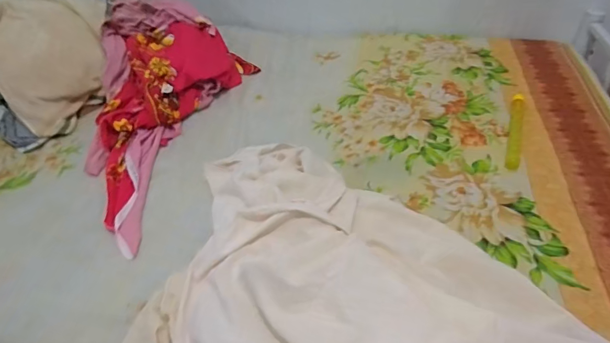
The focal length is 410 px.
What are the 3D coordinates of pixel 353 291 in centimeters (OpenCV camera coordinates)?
(6.1, 15.1, 50.9)

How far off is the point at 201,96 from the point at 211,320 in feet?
2.234

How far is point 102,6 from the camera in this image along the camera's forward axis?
4.031ft

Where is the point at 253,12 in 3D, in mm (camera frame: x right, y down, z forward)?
(-182, -570, 1451)

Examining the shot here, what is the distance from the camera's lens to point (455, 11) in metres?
1.350

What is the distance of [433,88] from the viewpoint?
1.120m

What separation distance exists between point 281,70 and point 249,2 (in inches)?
15.71

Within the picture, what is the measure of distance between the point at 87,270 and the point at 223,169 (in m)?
0.315

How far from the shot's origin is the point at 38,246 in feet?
2.467

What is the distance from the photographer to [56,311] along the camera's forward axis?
2.172 ft

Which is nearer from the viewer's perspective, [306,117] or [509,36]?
[306,117]

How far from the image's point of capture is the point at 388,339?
46.4 centimetres

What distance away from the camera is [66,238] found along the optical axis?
758 mm

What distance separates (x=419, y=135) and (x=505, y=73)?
0.427 meters

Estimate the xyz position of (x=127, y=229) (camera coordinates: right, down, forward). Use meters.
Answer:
(-0.339, 0.110, 0.774)

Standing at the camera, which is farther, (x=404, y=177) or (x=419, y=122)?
(x=419, y=122)

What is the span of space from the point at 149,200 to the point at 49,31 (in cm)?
59.9

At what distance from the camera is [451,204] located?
2.590ft

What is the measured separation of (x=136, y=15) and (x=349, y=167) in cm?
80.1

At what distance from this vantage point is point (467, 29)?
136.3cm

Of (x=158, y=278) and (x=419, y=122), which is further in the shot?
(x=419, y=122)

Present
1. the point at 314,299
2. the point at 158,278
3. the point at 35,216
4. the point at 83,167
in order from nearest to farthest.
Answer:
1. the point at 314,299
2. the point at 158,278
3. the point at 35,216
4. the point at 83,167

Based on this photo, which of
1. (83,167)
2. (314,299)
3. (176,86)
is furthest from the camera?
(176,86)
